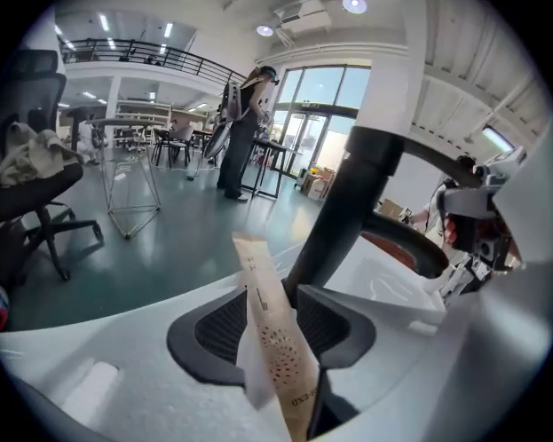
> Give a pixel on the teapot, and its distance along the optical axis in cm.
I can't spot any teapot.
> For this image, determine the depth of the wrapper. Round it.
Approximately 9 centimeters.
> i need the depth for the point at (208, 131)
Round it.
Approximately 229 centimeters.
